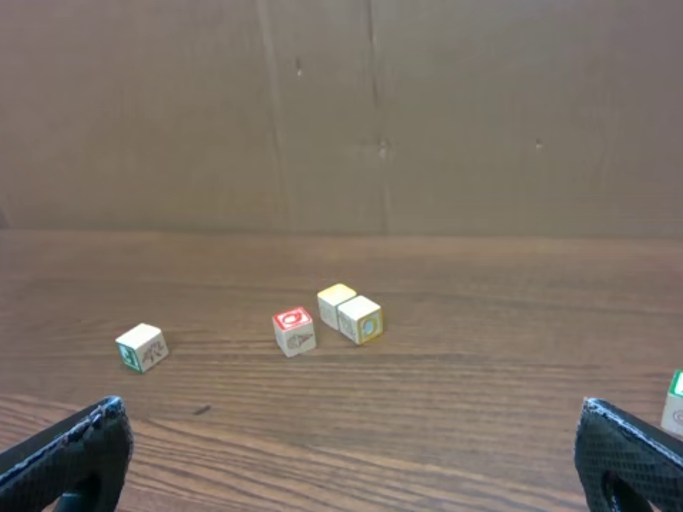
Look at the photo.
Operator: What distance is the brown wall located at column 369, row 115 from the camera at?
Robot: Somewhere near 59.6 cm.
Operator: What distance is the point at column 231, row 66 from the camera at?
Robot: Somewhere near 62.6 cm.
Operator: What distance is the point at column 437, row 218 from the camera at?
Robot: Somewhere near 62.6 cm.
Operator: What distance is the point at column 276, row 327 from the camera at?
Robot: Somewhere near 42.6 cm.
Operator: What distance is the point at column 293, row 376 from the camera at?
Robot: Somewhere near 40.3 cm.
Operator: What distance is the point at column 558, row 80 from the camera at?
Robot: Somewhere near 51.3 cm.
